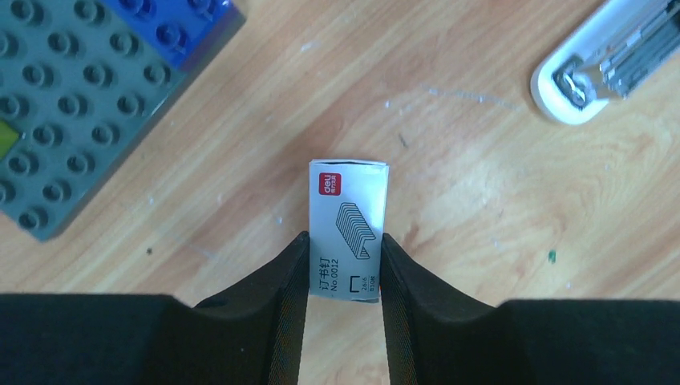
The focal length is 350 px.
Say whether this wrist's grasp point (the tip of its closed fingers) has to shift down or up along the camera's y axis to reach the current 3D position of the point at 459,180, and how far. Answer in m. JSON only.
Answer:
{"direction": "up", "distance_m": 0.025}

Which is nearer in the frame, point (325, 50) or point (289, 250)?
point (289, 250)

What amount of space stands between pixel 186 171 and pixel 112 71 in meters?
0.046

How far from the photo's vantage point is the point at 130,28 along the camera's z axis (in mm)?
128

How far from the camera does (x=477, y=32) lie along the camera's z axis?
14.0 centimetres

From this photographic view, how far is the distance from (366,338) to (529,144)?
4.52 inches

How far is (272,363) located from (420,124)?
0.110 metres

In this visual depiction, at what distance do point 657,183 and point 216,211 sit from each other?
197mm

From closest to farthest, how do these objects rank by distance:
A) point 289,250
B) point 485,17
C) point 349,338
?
point 289,250
point 485,17
point 349,338

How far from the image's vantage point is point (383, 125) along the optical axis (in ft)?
0.482

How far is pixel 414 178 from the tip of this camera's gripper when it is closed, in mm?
40

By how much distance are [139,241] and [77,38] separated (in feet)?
0.276

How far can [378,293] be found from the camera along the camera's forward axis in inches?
5.42

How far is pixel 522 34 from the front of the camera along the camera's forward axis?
141 mm

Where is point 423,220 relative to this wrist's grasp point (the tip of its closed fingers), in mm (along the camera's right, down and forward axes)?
(35, -7, 5)

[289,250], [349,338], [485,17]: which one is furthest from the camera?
[349,338]

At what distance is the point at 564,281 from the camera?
16.1 centimetres

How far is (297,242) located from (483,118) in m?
0.093

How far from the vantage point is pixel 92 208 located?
0.497 feet

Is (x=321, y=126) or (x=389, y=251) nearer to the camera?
(x=389, y=251)

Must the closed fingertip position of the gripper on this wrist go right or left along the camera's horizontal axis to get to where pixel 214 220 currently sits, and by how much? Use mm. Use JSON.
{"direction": "left", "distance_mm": 58}

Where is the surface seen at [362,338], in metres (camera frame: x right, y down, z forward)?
(0.008, 0.068, 0.165)

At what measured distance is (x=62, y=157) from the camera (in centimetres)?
13.8

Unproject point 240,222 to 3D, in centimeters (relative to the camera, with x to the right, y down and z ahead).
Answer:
(-4.7, 1.2, 15.4)

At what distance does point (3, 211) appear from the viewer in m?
0.142

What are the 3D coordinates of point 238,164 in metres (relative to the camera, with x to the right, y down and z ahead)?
(-0.046, -0.014, 0.149)

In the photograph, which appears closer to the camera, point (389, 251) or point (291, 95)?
point (389, 251)
